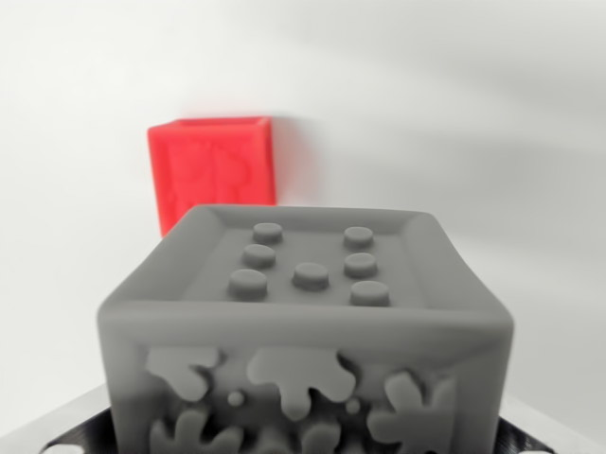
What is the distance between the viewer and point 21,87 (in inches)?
10.65

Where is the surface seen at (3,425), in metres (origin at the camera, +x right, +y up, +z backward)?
(-0.213, -0.136, -0.333)

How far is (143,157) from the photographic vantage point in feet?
0.92

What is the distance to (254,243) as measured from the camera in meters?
0.10

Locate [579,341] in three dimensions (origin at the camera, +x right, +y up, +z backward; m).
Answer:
(0.174, -0.074, -0.313)

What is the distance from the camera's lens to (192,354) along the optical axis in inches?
2.79

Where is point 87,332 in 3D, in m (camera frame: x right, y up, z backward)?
(-0.144, -0.067, -0.313)

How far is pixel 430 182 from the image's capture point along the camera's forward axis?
0.932 ft

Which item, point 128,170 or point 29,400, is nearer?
point 128,170

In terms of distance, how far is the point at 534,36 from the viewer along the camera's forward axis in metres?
0.26

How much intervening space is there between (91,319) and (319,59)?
0.21 meters

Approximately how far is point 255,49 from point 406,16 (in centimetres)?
8.4

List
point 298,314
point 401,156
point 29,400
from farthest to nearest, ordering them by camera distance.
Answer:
point 29,400 > point 401,156 > point 298,314

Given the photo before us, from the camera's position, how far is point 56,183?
0.29m

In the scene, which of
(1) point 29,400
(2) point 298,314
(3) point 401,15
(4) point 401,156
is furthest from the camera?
(1) point 29,400

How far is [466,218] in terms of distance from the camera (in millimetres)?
290

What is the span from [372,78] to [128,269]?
0.19 meters

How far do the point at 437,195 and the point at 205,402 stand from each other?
9.26 inches

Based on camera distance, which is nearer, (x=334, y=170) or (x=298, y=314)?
(x=298, y=314)

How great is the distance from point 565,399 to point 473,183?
0.17 meters

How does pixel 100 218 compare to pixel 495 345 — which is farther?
pixel 100 218

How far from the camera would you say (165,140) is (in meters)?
0.23

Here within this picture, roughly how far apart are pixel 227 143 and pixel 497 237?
17.3 centimetres
